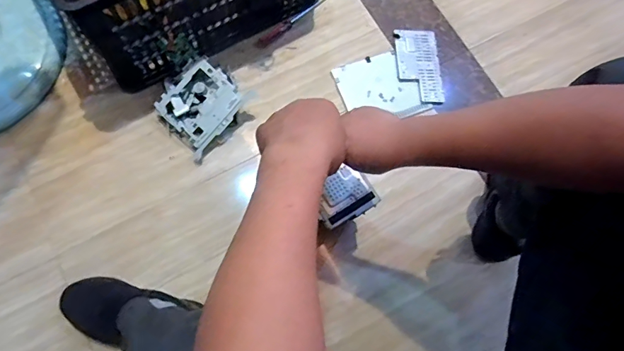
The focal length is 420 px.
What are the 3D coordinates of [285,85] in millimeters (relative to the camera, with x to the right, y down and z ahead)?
(-59, -198, 921)

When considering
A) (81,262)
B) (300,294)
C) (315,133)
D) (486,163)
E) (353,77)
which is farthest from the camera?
(353,77)

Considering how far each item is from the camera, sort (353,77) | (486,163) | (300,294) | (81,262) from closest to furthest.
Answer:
(300,294) → (486,163) → (81,262) → (353,77)

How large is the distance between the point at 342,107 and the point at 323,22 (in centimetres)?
22.9

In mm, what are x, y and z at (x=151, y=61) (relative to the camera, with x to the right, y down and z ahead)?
(-326, -231, 845)

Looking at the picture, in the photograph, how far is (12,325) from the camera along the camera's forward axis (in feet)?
2.47

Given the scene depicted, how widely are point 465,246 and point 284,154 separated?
2.032 ft

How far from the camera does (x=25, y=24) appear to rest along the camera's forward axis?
869mm

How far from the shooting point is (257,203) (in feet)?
1.05

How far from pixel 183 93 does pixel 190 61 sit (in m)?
0.07

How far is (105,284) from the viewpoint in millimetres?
733

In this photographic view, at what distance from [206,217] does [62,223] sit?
0.28 meters

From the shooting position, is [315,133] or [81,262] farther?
[81,262]

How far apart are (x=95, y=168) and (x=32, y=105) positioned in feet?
0.65

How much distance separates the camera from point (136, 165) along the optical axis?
830 mm

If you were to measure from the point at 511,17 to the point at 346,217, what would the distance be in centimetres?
75.2

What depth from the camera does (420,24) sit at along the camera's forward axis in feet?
3.27

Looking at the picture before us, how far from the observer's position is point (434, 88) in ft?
3.09

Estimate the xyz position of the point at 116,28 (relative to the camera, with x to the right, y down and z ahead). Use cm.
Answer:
(-33.3, -25.0, 70.4)

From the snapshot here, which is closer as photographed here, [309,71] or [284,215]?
[284,215]

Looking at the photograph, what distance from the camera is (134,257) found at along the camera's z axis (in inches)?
31.26

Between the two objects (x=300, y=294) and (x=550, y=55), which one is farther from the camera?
(x=550, y=55)

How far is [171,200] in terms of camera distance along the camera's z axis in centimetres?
80.8
